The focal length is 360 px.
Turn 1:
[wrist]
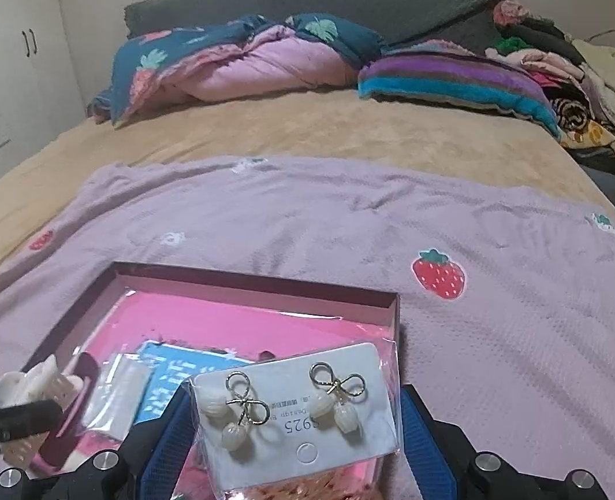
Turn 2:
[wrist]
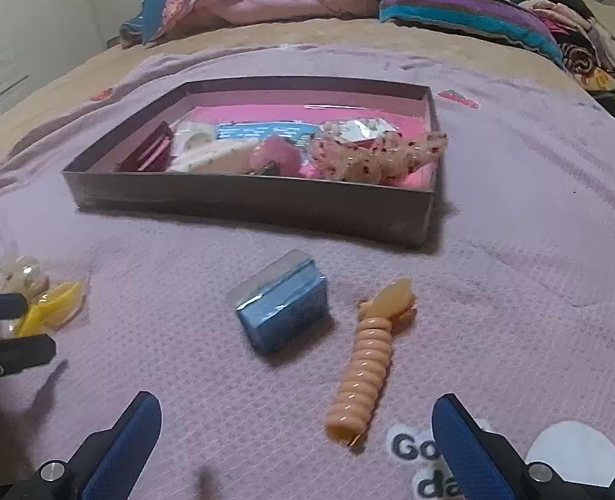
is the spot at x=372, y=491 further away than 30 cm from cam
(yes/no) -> No
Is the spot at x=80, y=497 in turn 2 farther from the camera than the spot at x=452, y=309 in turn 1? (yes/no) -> No
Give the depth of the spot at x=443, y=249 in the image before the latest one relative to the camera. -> About 37.4 cm
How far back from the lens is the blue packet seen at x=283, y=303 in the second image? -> About 15.5 cm
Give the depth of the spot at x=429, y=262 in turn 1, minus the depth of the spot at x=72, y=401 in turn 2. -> 21.1 cm
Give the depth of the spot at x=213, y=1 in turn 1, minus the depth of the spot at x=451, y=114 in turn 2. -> 125.9 cm
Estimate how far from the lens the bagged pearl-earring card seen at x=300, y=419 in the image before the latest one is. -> About 10.6 cm
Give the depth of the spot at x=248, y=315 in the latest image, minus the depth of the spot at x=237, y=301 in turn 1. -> -17.8 cm
